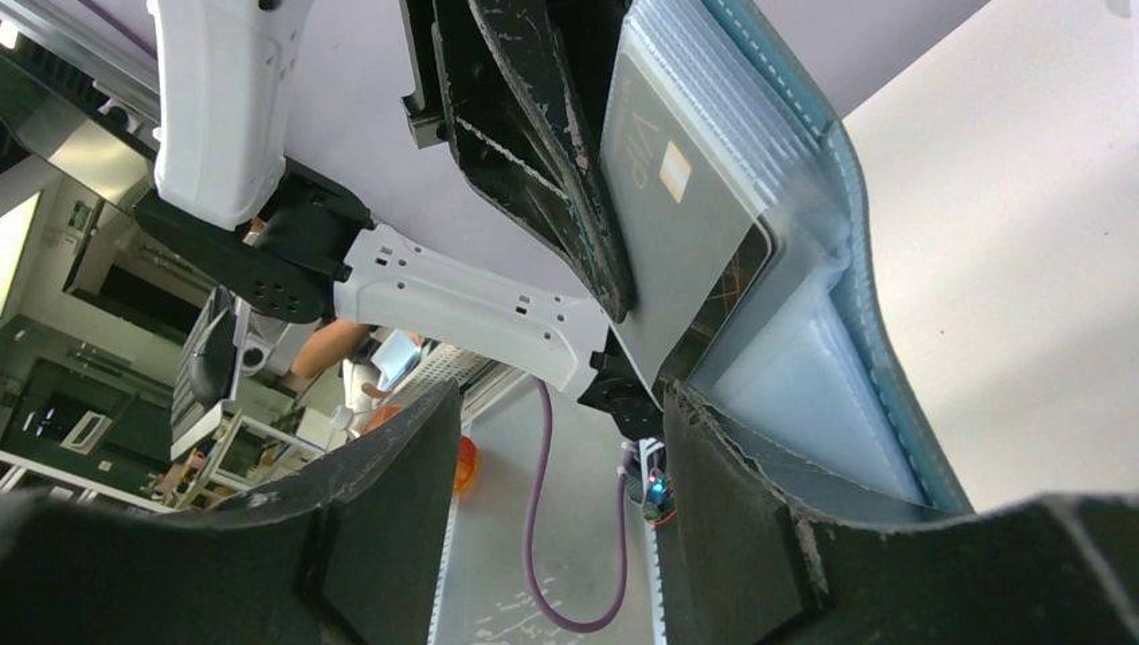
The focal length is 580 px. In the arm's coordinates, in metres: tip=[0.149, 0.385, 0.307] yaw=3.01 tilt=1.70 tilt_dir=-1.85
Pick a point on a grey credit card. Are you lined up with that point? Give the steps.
Grey credit card: pixel (697, 238)
Spot straight below the gripper: below the picture
Gap right in the picture ≈ 0.052 m
Gap up in the picture ≈ 0.000 m
Picture right, in the arm's axes = (cos(yaw), sin(yaw)) = (cos(3.01), sin(3.01)) = (-0.991, 0.131)
Picture up, in the arm's axes = (-sin(yaw), cos(yaw)) = (-0.131, -0.991)
Move = gap right × picture right + gap up × picture up = 0.052 × (-0.991, 0.131) + 0.000 × (-0.131, -0.991) = (-0.052, 0.007) m
New position = tip + move = (0.149, 0.385) + (-0.052, 0.007) = (0.097, 0.392) m
Distance to move = √((-0.052)² + 0.007²) = 0.052 m
Lined up (within 0.02 m)? 0.052 ≥ 0.02, so no
